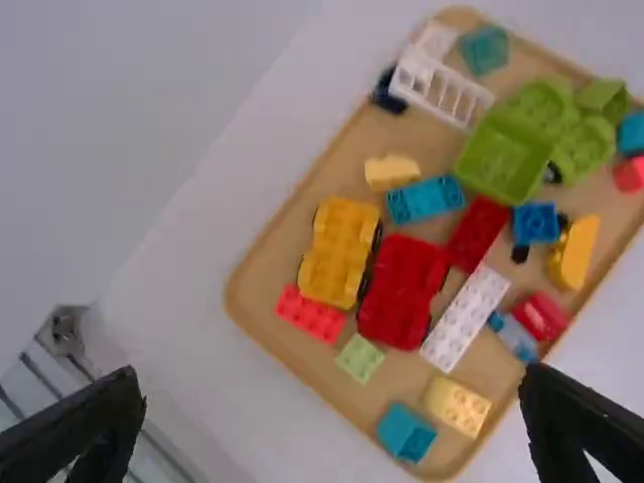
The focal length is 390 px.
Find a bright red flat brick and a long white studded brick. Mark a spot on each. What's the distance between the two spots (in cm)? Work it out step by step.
Bright red flat brick: pixel (310, 315), depth ≈ 36.7 cm
Long white studded brick: pixel (465, 317), depth ≈ 34.1 cm
Offset in the image plane ≈ 13.6 cm
Depth offset = 36.7 − 34.1 = 2.6 cm
Total distance = √(offset in the image plane² + depth offset²) = √(13.6² + 2.6²) = 13.8 cm
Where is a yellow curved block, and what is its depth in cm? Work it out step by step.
Position in the image: (576, 253)
Edge pixels: (562, 289), (580, 218)
Size in the image = √((580 − 562)² + (289 − 218)²) = 73 px
Real size ≈ 6.0 cm
Distance = focal length × real size ÷ size in the image = 390 × 6.0 ÷ 73 = 32.1 cm
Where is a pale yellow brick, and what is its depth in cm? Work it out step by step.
Position in the image: (455, 406)
Edge pixels: (446, 423), (466, 389)
Size in the image = √((466 − 446)² + (423 − 389)²) = 39 px
Real size ≈ 3.4 cm
Distance = focal length × real size ÷ size in the image = 390 × 3.4 ÷ 39 = 34.0 cm
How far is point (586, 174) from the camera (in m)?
0.333
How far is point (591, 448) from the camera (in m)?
0.071
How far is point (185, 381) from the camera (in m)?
0.394
